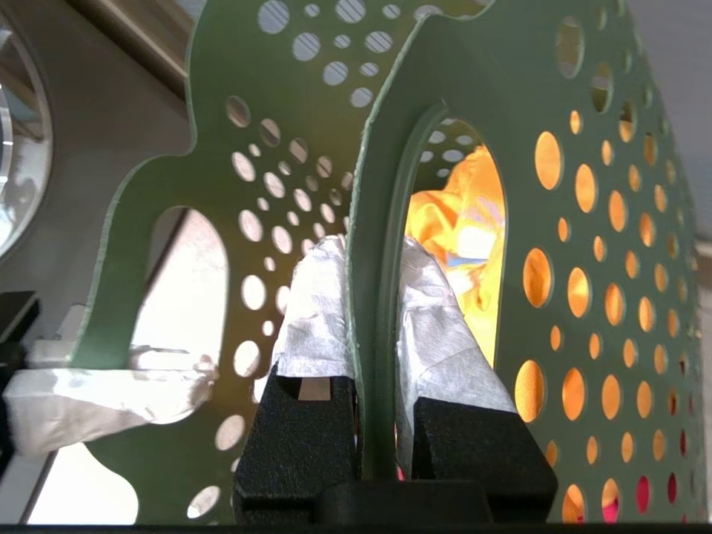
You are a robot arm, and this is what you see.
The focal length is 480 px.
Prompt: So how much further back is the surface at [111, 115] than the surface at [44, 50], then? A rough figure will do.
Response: 113 mm.

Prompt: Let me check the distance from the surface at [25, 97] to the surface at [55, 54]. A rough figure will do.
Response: 84 mm.

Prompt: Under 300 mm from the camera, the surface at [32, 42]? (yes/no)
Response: No.

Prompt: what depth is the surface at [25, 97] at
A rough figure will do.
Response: 721 mm.

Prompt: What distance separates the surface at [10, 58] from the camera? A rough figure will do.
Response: 687 mm.

